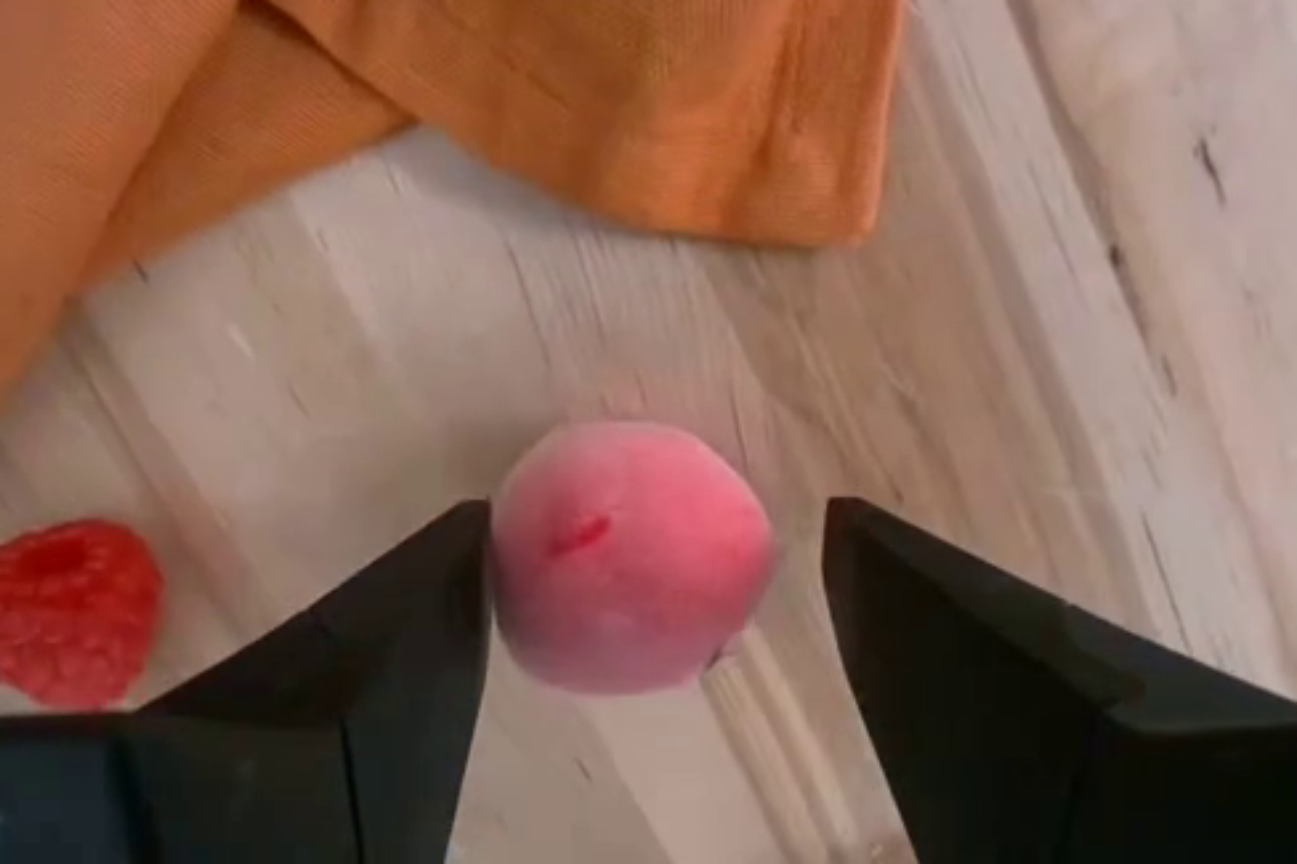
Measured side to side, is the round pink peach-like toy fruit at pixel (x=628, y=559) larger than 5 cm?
nope
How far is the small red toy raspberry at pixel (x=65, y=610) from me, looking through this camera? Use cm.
about 11.1 cm
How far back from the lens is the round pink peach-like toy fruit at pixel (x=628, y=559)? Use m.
about 0.091 m
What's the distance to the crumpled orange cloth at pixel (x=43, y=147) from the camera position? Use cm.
about 9.8 cm
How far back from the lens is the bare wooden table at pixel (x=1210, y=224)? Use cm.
about 10.2 cm
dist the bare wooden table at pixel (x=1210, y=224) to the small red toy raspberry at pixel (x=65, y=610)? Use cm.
about 15.0 cm
